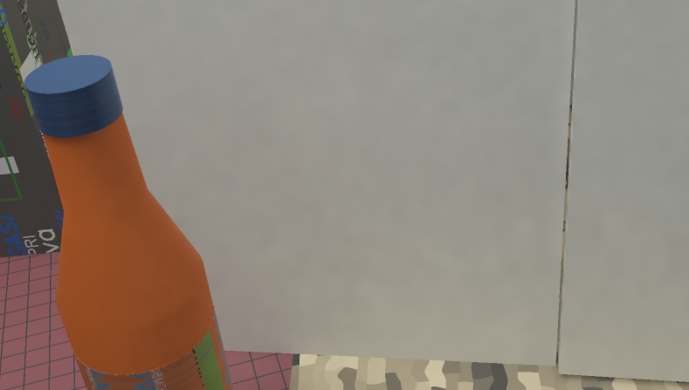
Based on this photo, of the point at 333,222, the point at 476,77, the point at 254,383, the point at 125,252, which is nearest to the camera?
the point at 125,252

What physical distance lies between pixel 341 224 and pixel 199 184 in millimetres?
76

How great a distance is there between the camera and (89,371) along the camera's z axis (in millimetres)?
346

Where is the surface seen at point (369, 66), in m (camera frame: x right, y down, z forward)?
(0.011, -0.058, 0.392)

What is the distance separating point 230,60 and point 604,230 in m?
0.193

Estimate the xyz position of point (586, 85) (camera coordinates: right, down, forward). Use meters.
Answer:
(0.103, -0.047, 0.371)

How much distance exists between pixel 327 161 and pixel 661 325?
18.7cm

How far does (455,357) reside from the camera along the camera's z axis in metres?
0.485

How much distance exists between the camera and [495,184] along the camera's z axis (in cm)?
41.7

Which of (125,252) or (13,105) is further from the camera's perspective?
(13,105)

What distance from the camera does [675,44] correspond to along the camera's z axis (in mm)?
353

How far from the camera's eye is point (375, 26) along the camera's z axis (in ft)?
1.247

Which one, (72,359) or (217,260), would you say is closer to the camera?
(217,260)

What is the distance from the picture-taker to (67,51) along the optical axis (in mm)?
638

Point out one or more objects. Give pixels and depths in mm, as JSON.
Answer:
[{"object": "bottle", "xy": [122, 252], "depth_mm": 320}]

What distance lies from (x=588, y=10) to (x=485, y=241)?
0.435 feet

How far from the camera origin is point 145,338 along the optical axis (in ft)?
1.087

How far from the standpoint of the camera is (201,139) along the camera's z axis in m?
0.429
